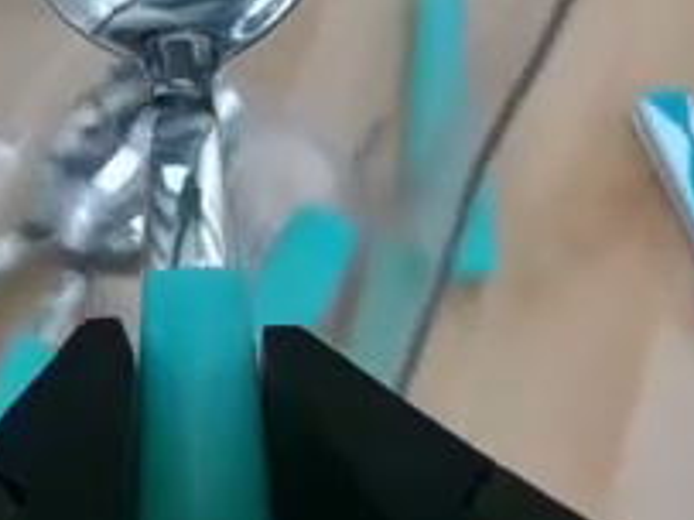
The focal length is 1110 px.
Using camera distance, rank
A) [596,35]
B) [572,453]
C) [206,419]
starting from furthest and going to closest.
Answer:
[596,35] → [572,453] → [206,419]

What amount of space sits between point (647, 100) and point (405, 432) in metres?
0.26

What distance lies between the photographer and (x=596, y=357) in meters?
0.30

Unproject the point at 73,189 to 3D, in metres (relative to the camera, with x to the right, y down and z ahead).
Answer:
(-0.067, -0.017, 0.264)

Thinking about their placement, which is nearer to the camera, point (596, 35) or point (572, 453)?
point (572, 453)

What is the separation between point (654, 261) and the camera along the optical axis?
1.028 feet

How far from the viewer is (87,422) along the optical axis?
3.19 inches

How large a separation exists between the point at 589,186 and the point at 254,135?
0.09 meters

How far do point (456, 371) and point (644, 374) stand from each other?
4.7cm

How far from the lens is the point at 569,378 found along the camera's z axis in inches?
11.62

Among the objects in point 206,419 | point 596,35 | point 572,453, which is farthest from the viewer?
point 596,35

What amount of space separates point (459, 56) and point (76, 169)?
0.11m

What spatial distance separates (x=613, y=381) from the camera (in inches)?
11.71

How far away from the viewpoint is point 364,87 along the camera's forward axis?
1.025ft

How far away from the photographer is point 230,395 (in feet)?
0.31

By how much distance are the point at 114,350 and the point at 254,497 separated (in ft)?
0.06

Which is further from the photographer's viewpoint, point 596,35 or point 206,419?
point 596,35

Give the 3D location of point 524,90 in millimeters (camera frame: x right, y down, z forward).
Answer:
(47, -47, 322)

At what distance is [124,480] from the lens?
0.07 metres

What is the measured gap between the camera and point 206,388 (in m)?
0.09

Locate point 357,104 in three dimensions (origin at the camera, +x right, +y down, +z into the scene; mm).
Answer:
(2, -43, 310)

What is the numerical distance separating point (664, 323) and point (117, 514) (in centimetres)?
25.5
